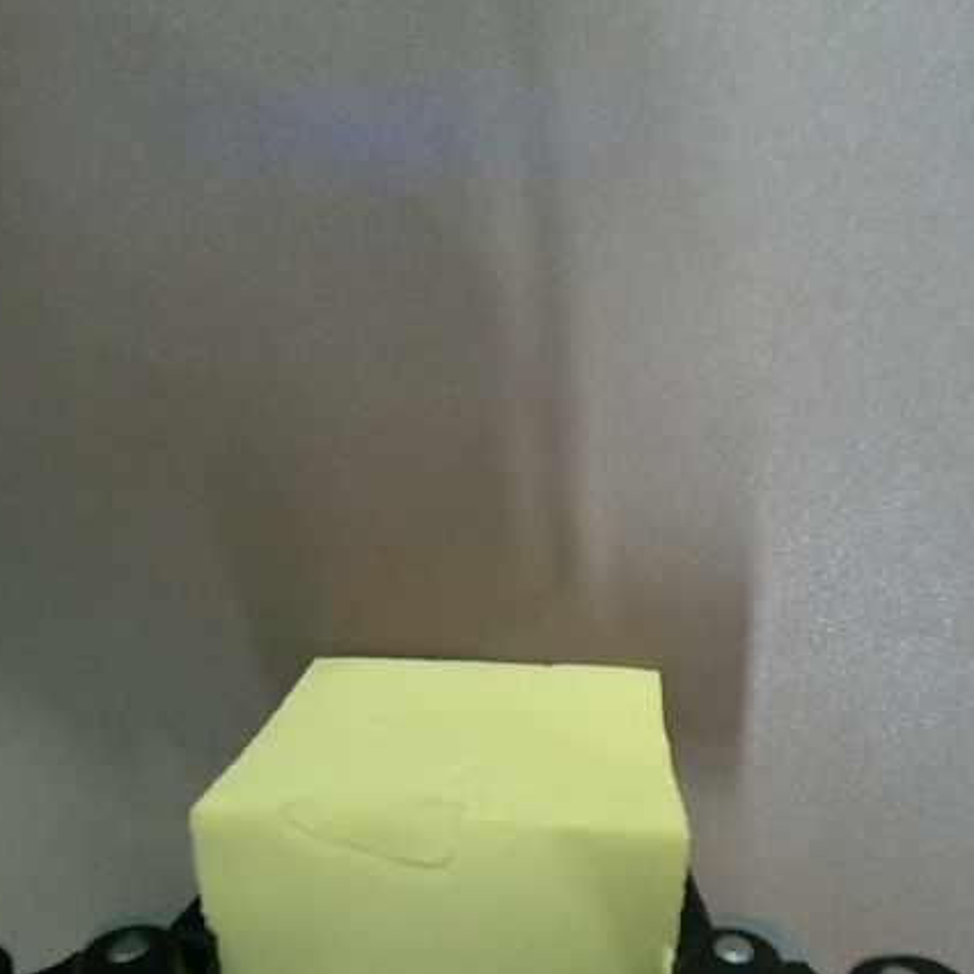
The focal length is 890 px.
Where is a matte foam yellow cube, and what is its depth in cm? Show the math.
Location: (441, 855)
Opposite edges: (200, 876), (684, 876)
Size in pixels = 684 - 200 = 484 px
True size: about 6.0 cm
Distance = focal length * true size / size in pixels = 890 * 6.0 / 484 = 11.0 cm
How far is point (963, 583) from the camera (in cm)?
15.1
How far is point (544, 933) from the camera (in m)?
0.11
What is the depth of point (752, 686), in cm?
15.9
